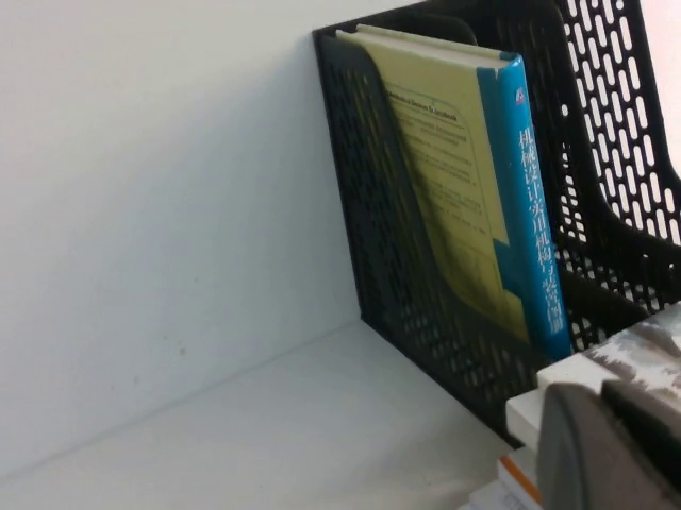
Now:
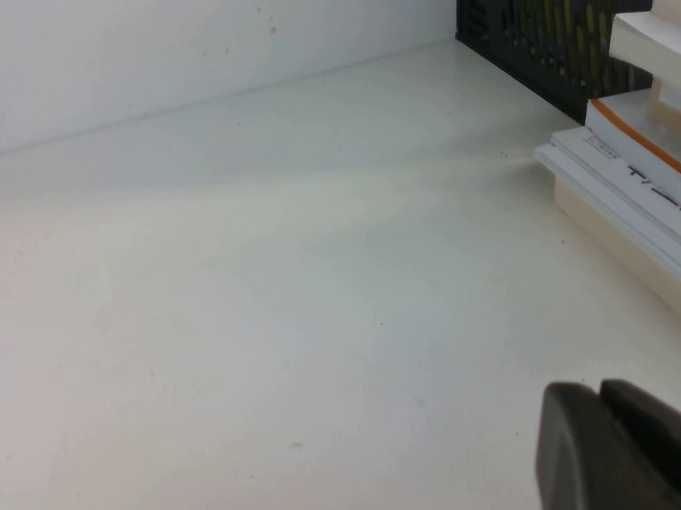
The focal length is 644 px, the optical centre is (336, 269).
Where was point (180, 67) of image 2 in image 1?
[85, 407]
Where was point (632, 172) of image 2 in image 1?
out of view
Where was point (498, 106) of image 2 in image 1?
[412, 410]
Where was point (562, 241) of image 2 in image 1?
out of view
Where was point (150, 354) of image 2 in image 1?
out of view
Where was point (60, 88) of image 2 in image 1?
out of view
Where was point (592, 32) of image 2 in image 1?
[487, 353]
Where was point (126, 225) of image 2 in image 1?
out of view
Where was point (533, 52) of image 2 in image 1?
[436, 352]
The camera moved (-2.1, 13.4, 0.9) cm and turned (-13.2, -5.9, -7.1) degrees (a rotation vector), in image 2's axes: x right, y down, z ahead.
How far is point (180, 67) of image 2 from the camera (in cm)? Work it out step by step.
Match in image 1: (85, 407)
Lens distortion: small
Without the rotation = (85, 407) rotated by (13.2, 5.9, 7.1) degrees = (157, 228)
Parallax in y = 228 - 67 = 161 px
Pixels from centre = 228 - 269 = -41 px
Depth = (focal length * move down - pixels from centre * move ahead) / parallax = (644 * 13.4 - (-41) * 0.9) / 161 = (8629.6 - (-36.9)) / 161 = 8666.5 / 161 = 53.8 cm
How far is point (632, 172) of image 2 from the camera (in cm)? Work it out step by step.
Match in image 1: out of view, so can't triangulate
Depth ~ 34.2 cm
